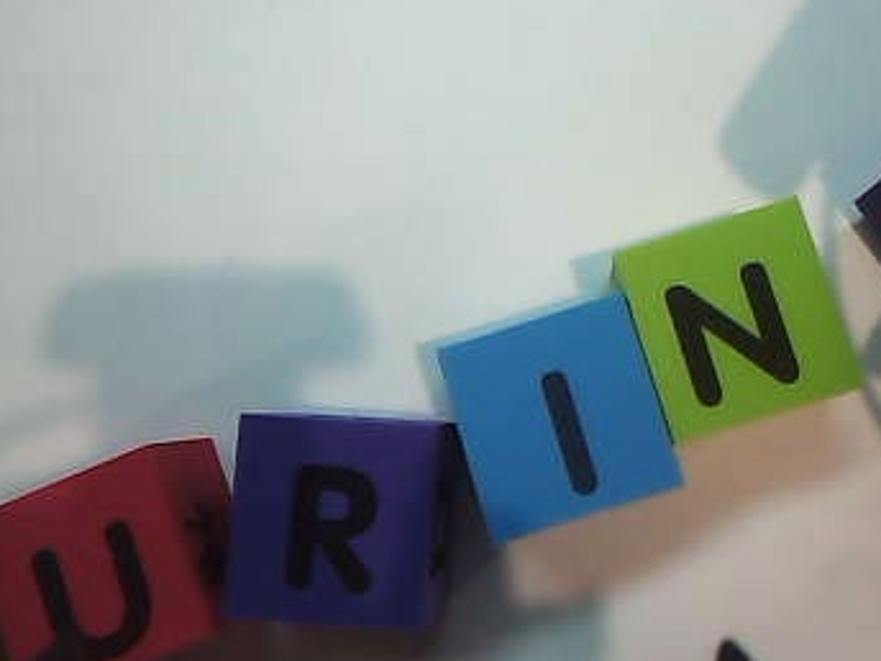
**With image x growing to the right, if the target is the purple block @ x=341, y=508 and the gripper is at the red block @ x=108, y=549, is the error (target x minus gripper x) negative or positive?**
positive

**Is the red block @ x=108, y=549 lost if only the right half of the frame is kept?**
yes

